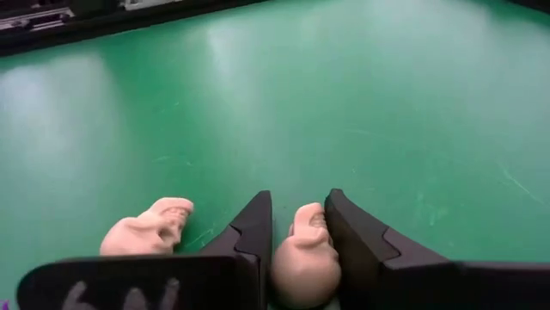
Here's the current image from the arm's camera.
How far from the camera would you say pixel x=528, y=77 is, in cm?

About 15.2 centimeters

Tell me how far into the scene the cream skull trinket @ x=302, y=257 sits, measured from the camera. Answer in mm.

About 80 millimeters

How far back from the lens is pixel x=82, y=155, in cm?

About 14.6 centimeters

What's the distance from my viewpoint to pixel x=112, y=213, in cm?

About 11.9 centimeters

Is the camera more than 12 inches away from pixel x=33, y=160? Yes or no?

No

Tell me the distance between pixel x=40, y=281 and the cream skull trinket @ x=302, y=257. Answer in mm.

About 60 millimeters

